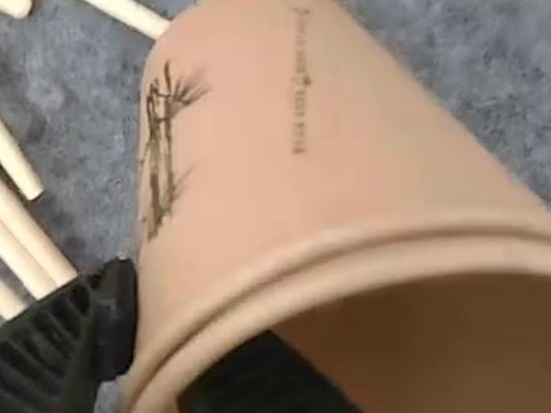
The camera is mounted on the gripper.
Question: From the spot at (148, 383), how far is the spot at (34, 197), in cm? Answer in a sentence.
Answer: The vector from the spot at (148, 383) to the spot at (34, 197) has a length of 9 cm.

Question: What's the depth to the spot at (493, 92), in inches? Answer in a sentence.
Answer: The distance between the lens and the spot at (493, 92) is 8 in.

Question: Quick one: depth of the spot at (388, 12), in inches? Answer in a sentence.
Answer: The depth of the spot at (388, 12) is 8 in.

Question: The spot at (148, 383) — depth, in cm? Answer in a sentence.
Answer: The range from the camera to the spot at (148, 383) is 10 cm.

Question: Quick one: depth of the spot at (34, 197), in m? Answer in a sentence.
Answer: From the lens, the spot at (34, 197) is about 0.17 m away.

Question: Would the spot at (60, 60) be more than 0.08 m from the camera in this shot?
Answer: yes

